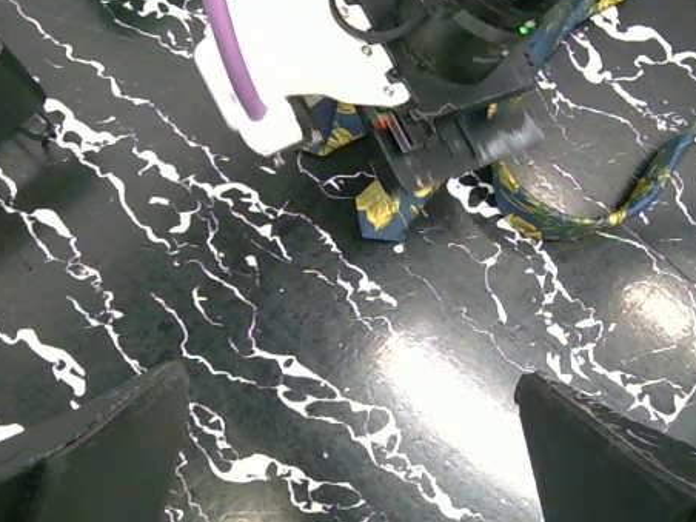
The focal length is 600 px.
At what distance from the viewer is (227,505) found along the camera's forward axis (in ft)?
1.08

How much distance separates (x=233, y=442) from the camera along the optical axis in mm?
338

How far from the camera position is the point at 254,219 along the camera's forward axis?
37.4 cm

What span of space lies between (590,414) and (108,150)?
348mm

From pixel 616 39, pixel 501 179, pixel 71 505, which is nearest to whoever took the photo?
pixel 71 505

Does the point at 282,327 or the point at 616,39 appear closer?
the point at 282,327

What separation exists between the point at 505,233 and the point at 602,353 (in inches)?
3.77

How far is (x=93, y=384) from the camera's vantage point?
34.3 cm

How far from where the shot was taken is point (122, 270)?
0.36 metres

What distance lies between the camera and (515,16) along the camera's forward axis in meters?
0.23

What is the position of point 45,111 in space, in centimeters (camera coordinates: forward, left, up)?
(38.6, 18.9, 9.3)

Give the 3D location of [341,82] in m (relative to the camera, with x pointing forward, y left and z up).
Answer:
(0.247, 0.003, 0.071)

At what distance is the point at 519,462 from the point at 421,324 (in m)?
0.10

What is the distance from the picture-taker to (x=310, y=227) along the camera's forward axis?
375 millimetres

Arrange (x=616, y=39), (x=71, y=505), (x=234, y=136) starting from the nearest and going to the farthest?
(x=71, y=505), (x=234, y=136), (x=616, y=39)

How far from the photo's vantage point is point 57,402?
1.111ft

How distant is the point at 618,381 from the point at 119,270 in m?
0.31

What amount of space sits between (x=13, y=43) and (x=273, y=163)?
0.18 m

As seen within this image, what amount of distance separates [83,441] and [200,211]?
0.957 ft

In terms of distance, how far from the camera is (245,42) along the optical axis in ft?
0.76

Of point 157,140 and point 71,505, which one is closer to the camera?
point 71,505

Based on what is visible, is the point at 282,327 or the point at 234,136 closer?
the point at 282,327

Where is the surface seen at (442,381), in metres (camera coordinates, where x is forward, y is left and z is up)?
(0.354, -0.057, -0.072)
